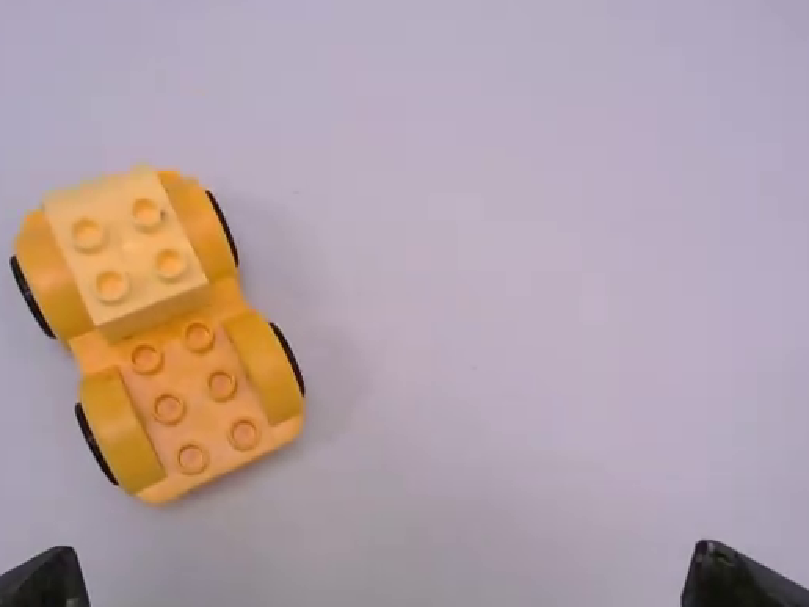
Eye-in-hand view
### Does the yellow vehicle at pixel <170, 339> measure less than 0.93 inches from side to side? Reply YES or NO.
NO

### Estimate the camera's range to the yellow vehicle at pixel <170, 339>.
7.1 inches

### How long do you think the yellow vehicle at pixel <170, 339> is?
3.5 inches

